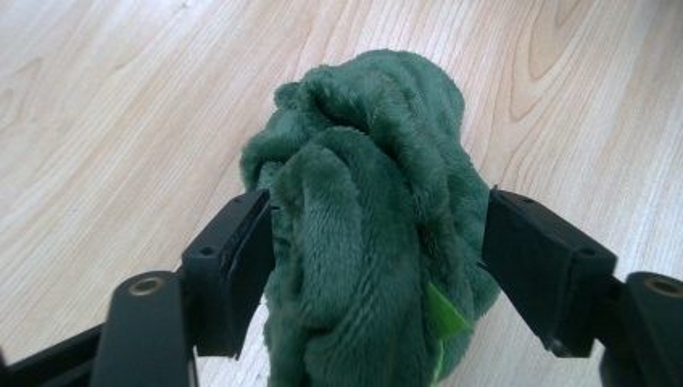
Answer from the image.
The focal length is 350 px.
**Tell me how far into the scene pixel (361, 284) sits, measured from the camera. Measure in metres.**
0.092 m

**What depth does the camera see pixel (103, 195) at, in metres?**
0.193 m

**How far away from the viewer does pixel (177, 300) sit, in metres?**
0.062 m

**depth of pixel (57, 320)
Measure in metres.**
0.179 m

